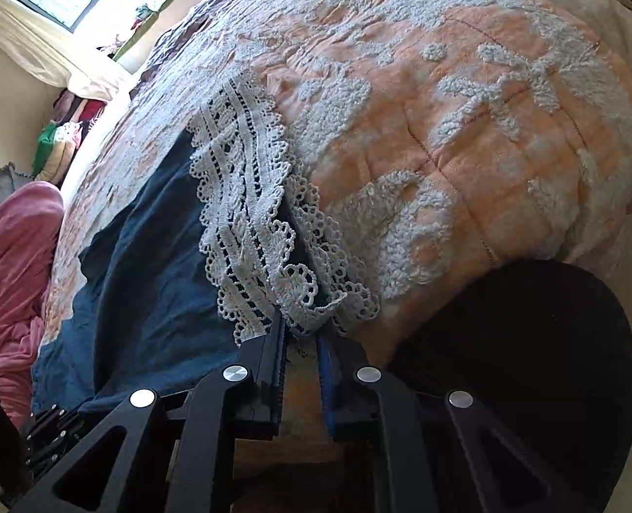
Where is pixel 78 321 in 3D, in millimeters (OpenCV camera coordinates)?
(-280, 82, 268)

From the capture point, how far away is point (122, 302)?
0.187 meters

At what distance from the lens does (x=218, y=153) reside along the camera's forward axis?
0.175 m

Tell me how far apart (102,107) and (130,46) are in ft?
2.289

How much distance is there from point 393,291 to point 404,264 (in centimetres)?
1.1

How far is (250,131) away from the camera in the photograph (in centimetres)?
16.5

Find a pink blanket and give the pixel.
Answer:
(6, 272)

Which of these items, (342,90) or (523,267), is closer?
(523,267)

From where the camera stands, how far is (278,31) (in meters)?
0.265

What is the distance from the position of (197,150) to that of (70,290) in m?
0.464

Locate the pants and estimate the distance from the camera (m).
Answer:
(143, 262), 0.185 m

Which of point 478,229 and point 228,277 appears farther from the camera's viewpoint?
point 228,277

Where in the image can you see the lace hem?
(250,213)

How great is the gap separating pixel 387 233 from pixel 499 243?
0.048 meters

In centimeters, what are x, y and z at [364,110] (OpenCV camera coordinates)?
(2.5, -7.2, 13.6)

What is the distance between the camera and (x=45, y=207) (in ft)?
2.480

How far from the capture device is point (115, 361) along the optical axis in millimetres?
185

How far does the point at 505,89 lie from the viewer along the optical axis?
103 mm

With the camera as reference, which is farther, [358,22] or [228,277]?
[358,22]

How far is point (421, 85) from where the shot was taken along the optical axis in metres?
0.129
